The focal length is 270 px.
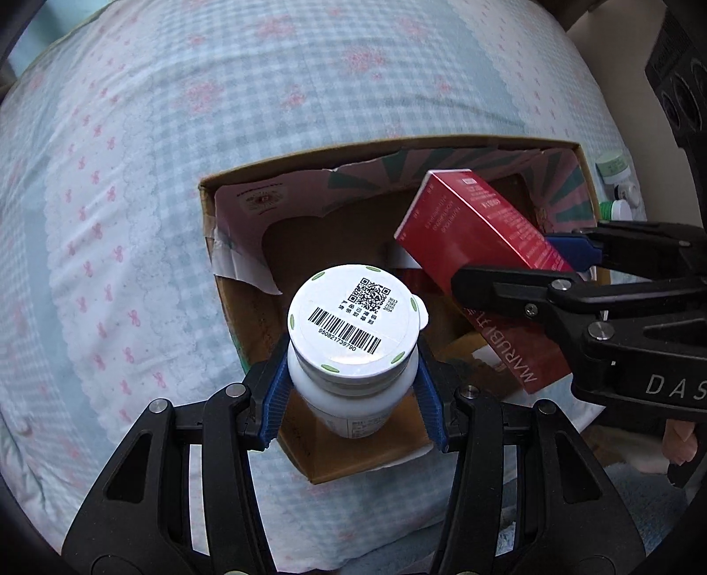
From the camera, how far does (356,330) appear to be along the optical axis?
0.232ft

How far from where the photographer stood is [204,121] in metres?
0.193

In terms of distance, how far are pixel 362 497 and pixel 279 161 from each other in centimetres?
31.7

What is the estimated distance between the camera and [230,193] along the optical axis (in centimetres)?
12.4

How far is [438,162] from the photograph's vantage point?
0.167 m

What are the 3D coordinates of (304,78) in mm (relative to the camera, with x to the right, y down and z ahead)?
(-47, -184, 212)

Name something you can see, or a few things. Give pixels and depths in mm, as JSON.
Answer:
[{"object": "white pill bottle", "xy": [354, 350], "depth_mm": 68}, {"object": "open cardboard box", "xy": [208, 208], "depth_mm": 111}, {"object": "red carton", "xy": [477, 230], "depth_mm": 109}]

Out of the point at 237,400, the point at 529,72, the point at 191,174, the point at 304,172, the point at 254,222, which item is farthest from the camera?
the point at 529,72

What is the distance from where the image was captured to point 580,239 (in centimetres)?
9.8

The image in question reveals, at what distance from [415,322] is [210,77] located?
286 millimetres

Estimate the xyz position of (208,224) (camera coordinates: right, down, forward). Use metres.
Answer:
(-0.066, -0.021, 0.111)

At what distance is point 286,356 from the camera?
95 millimetres

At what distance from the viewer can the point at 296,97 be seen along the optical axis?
0.211 m

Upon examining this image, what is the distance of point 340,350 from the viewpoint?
6.8 cm

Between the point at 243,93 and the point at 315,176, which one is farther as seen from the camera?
the point at 243,93

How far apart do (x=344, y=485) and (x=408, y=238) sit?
25.3 centimetres

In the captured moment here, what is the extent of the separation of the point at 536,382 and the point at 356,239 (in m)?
0.166

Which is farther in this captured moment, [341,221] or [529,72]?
[529,72]
